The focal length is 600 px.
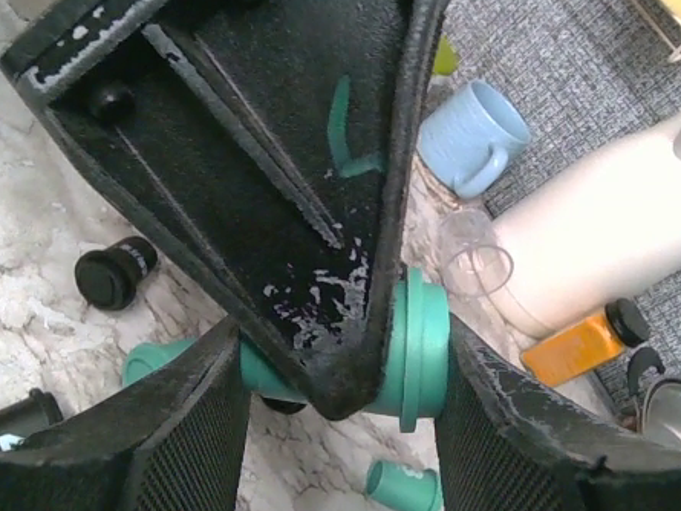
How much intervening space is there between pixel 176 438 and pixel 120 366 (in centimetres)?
27.3

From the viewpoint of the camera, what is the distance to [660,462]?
0.061 m

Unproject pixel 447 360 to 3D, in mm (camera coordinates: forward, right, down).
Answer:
(123, 22, 22)

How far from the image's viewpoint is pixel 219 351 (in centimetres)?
11.5

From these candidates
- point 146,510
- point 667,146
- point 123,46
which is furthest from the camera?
point 667,146

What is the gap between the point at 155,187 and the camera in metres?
0.107

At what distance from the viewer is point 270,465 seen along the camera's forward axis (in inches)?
13.89

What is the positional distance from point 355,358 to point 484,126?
1.702ft

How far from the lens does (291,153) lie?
10.5cm

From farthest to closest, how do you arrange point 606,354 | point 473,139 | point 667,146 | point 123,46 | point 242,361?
point 473,139, point 606,354, point 667,146, point 242,361, point 123,46

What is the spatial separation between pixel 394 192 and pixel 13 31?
1.356 ft

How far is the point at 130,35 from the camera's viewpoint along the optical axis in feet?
0.300

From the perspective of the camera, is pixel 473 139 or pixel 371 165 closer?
pixel 371 165

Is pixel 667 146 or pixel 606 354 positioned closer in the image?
pixel 667 146

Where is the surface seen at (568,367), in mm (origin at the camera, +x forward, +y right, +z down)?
(533, 204, 101)

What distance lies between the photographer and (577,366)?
0.527 metres

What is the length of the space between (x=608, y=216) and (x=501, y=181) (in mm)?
232

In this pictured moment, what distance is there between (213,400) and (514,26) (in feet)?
2.270

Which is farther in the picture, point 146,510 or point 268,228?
point 268,228

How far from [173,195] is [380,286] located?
41mm

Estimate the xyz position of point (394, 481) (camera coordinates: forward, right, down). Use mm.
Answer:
(370, 33, 140)

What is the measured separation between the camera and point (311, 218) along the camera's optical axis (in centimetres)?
10.7

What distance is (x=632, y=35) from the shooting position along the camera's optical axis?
0.611m
